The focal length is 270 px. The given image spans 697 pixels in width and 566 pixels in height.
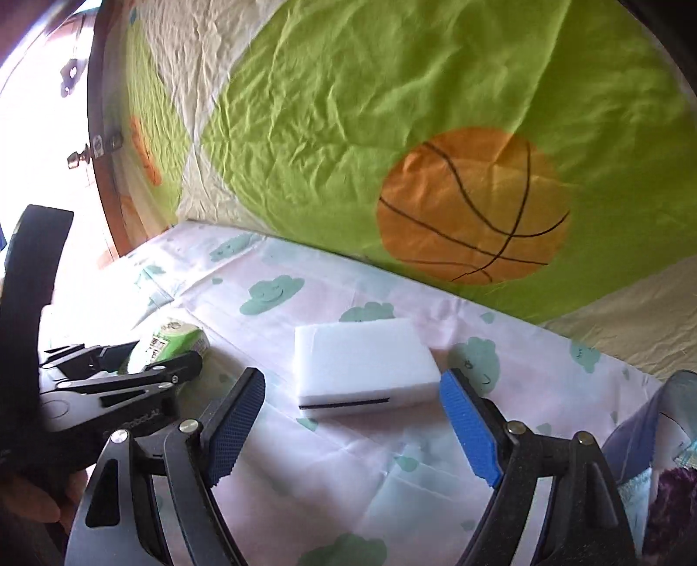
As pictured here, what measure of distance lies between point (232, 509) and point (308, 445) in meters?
0.062

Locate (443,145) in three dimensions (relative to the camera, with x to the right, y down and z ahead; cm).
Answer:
(6.3, -9.3, 15.4)

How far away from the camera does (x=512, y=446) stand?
2.29 inches

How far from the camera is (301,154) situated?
21.2 cm

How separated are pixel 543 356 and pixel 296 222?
27.4 centimetres

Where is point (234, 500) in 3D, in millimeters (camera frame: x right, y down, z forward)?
(-63, 117, 100)

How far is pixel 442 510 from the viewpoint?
9.7cm

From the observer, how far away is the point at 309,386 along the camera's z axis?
14.0 centimetres

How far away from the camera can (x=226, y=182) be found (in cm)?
28.4

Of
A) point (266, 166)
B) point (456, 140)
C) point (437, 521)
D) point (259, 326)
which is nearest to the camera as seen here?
point (437, 521)

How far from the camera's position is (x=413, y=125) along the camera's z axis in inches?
6.09

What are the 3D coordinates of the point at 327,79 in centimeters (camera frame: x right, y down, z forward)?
(-1.6, -15.4, 15.9)

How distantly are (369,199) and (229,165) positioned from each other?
0.567 ft

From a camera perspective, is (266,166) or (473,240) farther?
(266,166)

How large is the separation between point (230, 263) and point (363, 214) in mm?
172

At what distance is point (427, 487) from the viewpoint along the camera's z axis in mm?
110

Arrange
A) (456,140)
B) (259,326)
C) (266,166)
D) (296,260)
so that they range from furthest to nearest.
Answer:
(296,260)
(266,166)
(259,326)
(456,140)

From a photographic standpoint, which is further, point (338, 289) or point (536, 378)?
point (338, 289)

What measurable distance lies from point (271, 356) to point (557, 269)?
23.7 cm

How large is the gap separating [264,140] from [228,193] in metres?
0.105

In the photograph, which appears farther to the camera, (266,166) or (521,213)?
(266,166)

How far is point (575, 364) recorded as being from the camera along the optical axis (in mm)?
166

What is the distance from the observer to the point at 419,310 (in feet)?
0.767
